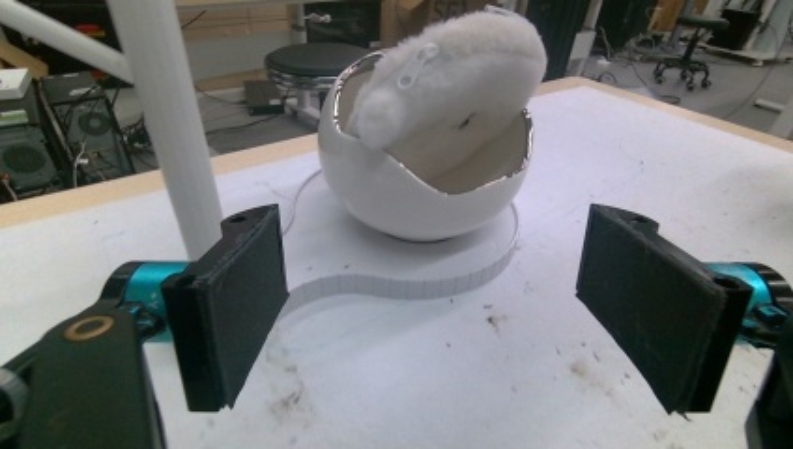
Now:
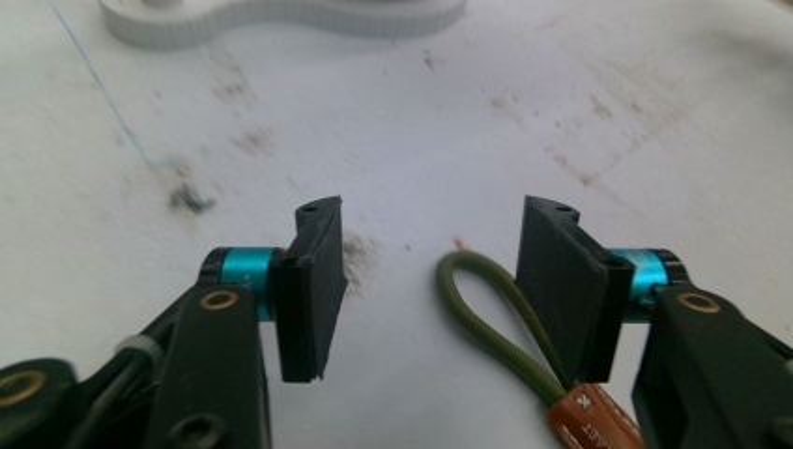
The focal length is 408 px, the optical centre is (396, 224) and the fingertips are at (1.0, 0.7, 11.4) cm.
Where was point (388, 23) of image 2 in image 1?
[443, 283]
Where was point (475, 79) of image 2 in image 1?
[547, 336]
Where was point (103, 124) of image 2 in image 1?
out of view
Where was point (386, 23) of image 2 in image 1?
[441, 284]
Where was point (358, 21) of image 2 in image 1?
[412, 287]
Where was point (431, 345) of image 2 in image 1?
out of view
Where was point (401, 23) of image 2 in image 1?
[457, 281]
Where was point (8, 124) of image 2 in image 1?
out of view
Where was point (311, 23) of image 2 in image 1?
[364, 293]
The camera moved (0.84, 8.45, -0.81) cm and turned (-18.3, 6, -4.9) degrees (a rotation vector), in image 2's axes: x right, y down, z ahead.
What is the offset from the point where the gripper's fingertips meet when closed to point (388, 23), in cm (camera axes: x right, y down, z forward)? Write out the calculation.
In image 1: (443, 283)
Lens distortion: small
Corrected for the turn = (443, 283) rotated by (18.3, -6, 4.9) degrees = (400, 154)
Shift in y = 154 - 23 = 131 px
Pixels from centre = 154 - 224 = -70 px
Depth = (focal length × move down - pixels from centre × move ahead) / shift = (408 × 8.45 - (-70) × (-0.81)) / 131 = (3447.6 - 56.7) / 131 = 3390.9 / 131 = 25.9 cm
Right of the camera ≈ -0.6 cm
Down from the camera ≈ -12.9 cm
From the fingertips = (right, down, depth) - fingertips = (-0.6, -12.9, 25.9) - (1.0, 0.7, 11.4) = (-1.6, -13.6, 14.5) cm
Between the fingers? no
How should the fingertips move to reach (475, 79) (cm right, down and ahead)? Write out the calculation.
In image 1: (547, 336)
Lens distortion: small
Corrected for the turn = (547, 336) rotated by (18.3, -6, 4.9) degrees = (491, 211)
Shift in y = 211 - 79 = 132 px
Pixels from centre = 211 - 224 = -13 px
Depth = (focal length × move down - pixels from centre × move ahead) / shift = (408 × 8.45 - (-13) × (-0.81)) / 132 = (3447.6 - 10.53) / 132 = 3437.07 / 132 = 26.0 cm
Right of the camera = (x - centre x) × depth / focal length = (475 - 396) × 26.0 / 408 = 5.0 cm
Down from the camera = (y - centre y) × depth / focal length = (79 - 224) × 26.0 / 408 = -9.2 cm
From the fingertips = (right, down, depth) - fingertips = (5.0, -9.2, 26.0) - (1.0, 0.7, 11.4) = (4.0, -9.9, 14.6) cm
Between the fingers? no
